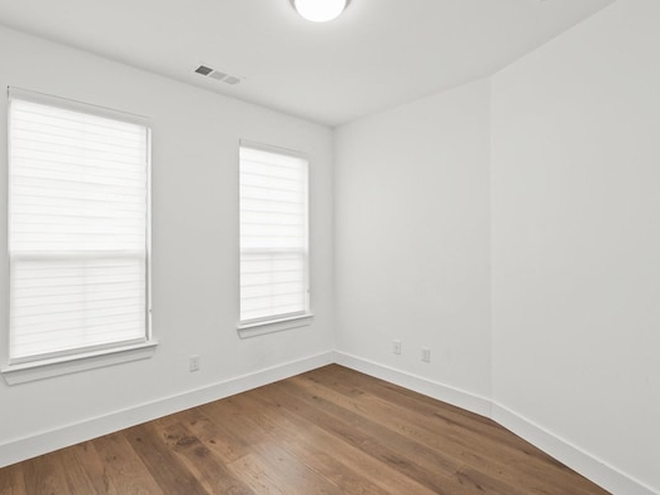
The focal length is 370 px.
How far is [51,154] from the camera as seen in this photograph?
7.78ft

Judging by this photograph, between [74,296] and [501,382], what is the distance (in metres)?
3.20

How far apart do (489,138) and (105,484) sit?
3.53 m

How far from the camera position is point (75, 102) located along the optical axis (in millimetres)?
2446

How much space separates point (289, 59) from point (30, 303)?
2.44 meters

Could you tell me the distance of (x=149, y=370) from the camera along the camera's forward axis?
2.83 metres

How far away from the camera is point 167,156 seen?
2.93 meters

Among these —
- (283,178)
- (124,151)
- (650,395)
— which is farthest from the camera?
(283,178)

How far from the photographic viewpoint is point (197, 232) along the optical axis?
313 centimetres

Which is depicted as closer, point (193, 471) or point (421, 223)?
point (193, 471)

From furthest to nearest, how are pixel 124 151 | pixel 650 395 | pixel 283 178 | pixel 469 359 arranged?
pixel 283 178, pixel 469 359, pixel 124 151, pixel 650 395

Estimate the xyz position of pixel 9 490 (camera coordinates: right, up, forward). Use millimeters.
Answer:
(-1777, -1344, 1963)

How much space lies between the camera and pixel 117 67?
2651 millimetres

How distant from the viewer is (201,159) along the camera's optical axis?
315 cm

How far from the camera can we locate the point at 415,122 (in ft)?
11.8

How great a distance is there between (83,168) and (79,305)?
96 cm

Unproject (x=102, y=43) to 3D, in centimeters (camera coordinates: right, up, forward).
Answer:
(-155, 139, 240)

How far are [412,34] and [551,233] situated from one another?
1.59 metres

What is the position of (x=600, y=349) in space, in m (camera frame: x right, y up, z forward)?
(1.56, -0.59, 2.28)

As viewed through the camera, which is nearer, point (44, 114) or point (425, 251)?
point (44, 114)

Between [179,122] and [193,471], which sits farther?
[179,122]

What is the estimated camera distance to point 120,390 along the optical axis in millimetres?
2678

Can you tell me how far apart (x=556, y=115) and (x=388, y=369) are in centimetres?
262
